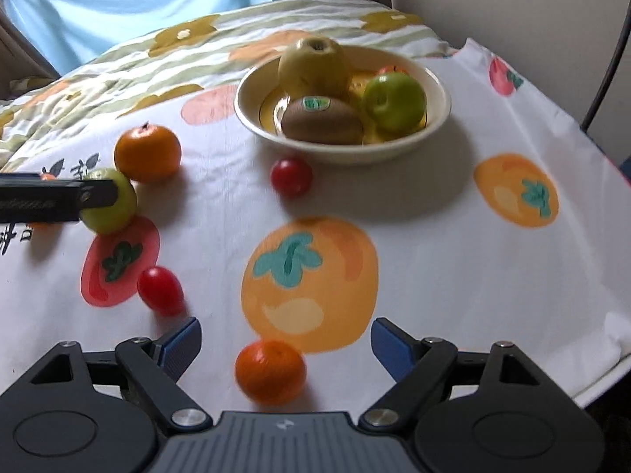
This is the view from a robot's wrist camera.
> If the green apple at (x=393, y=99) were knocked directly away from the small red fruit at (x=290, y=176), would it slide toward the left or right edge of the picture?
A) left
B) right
B
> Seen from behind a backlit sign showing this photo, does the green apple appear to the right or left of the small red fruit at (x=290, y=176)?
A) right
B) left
B
